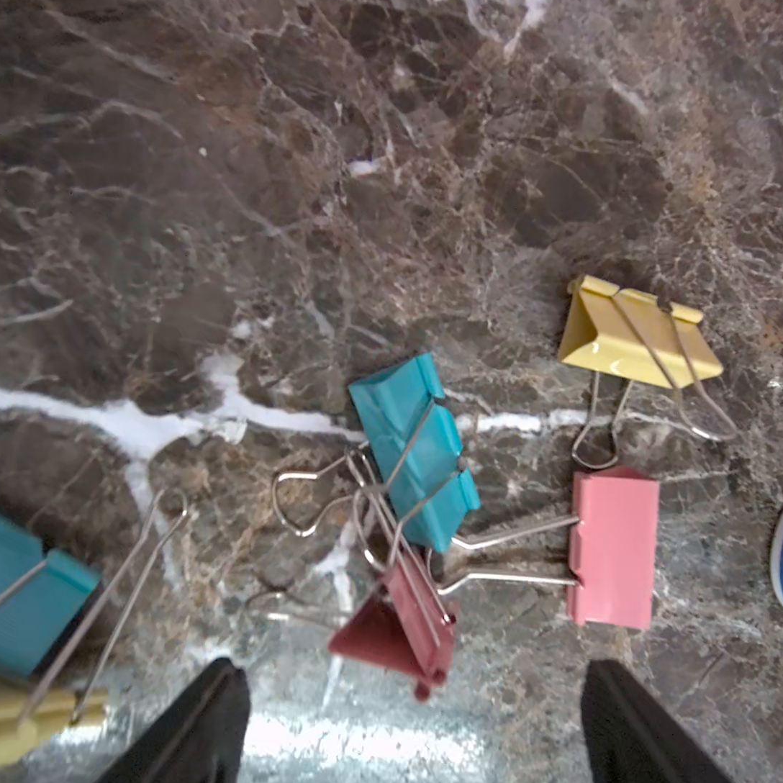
the teal clip at (399, 398) range from camera ... 14.0 cm
width of the yellow clip at (600, 344) ... 2.9 cm
the teal clip at (399, 398) measured width ... 2.7 cm
approx. length of the yellow clip at (600, 344) ... 5.2 cm
longest side of the teal clip at (399, 398) ... 5.1 cm
camera range to the yellow clip at (600, 344) ... 14.8 cm
